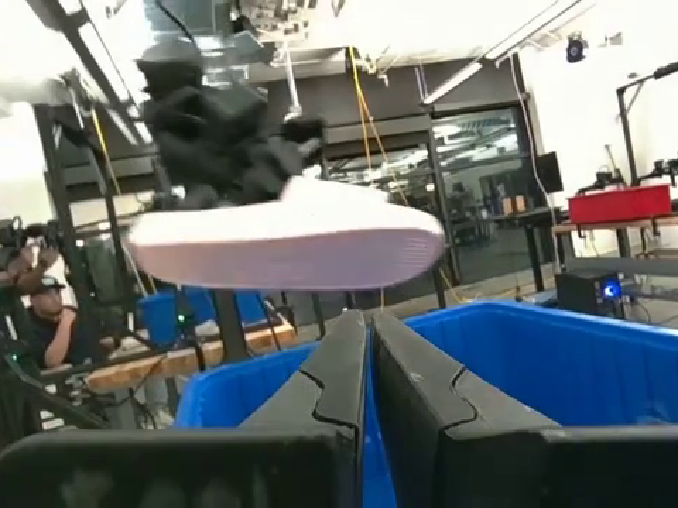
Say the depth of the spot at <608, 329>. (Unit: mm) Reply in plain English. The spot at <608, 329> has a depth from the camera of 453 mm.
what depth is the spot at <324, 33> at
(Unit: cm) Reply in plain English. The camera is separated from the spot at <324, 33> by 372.8 cm.
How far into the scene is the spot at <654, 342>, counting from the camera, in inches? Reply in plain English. The spot at <654, 342> lies at roughly 15.9 in from the camera.
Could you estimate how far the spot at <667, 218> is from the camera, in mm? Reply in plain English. Measured from the camera, the spot at <667, 218> is 2886 mm away.
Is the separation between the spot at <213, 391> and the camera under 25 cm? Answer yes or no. No.
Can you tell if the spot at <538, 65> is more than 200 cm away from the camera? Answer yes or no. Yes.
